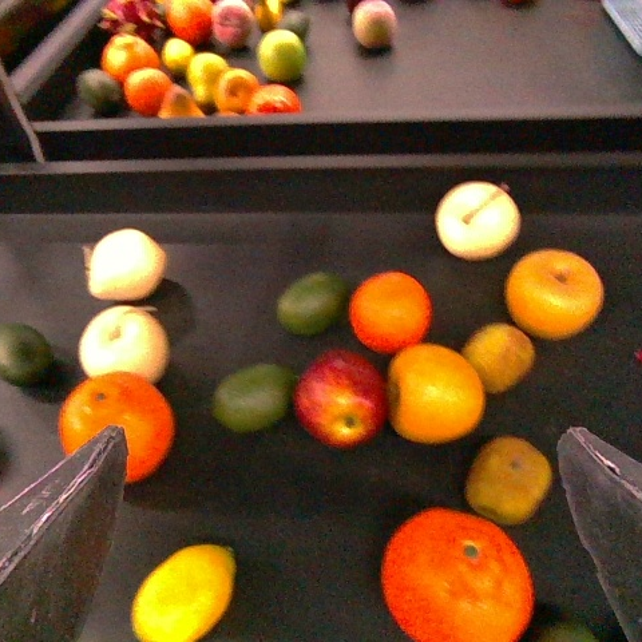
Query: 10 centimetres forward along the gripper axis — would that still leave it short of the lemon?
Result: Yes
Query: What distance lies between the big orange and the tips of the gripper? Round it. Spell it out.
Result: Twenty-eight centimetres
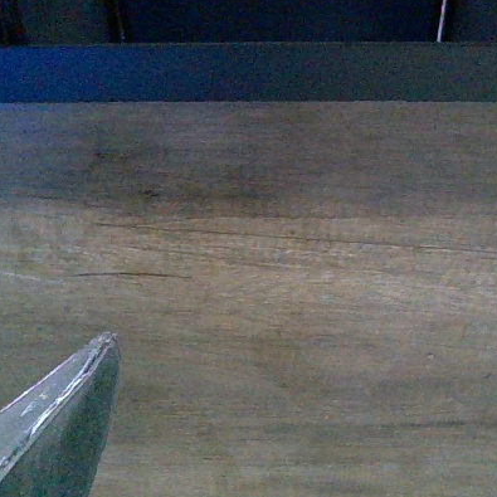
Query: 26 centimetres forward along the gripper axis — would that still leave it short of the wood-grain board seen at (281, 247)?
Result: No
